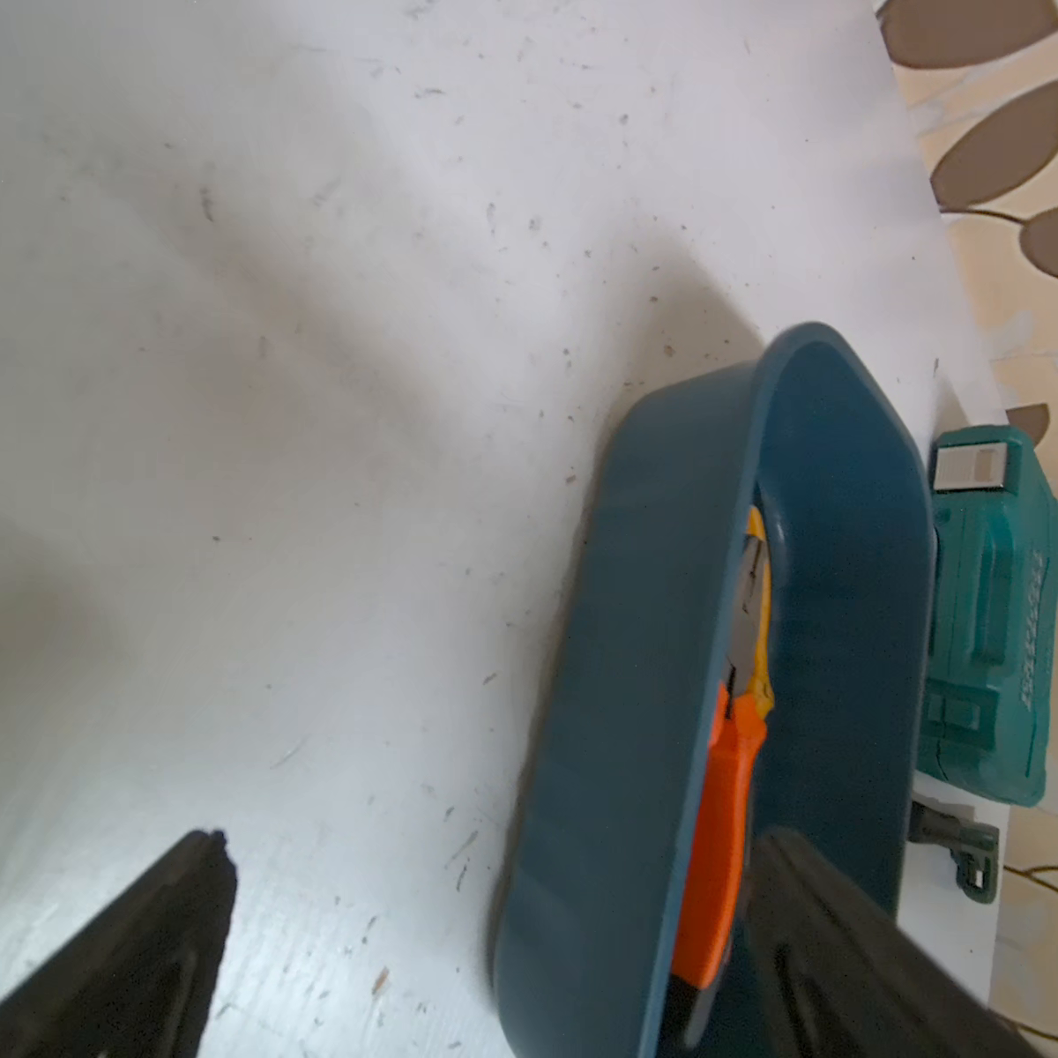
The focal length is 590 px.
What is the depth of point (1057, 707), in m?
0.711
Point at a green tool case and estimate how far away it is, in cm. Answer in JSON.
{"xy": [998, 512], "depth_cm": 41.5}
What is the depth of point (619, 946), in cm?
14.2
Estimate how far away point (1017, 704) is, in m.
0.418
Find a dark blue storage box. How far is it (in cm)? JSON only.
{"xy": [586, 912], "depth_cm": 15.3}
